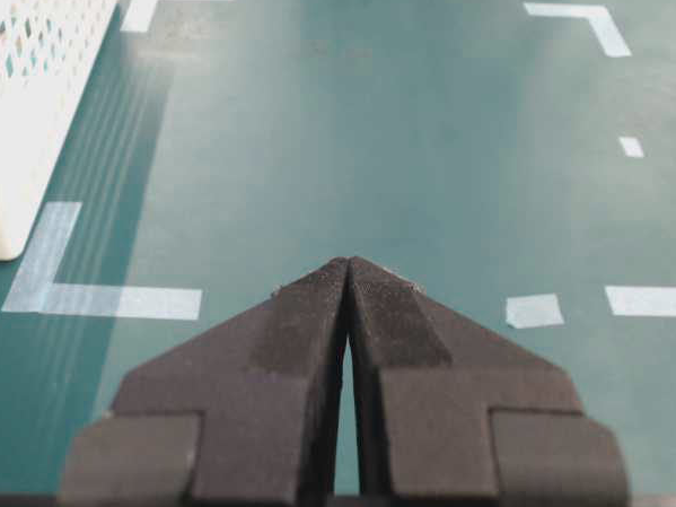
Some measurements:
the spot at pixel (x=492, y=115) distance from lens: 45.3 cm
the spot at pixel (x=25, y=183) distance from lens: 34.5 cm
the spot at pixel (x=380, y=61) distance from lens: 48.8 cm
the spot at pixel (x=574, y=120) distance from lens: 45.5 cm
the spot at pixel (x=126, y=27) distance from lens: 49.9 cm
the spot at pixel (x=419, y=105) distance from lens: 45.5 cm
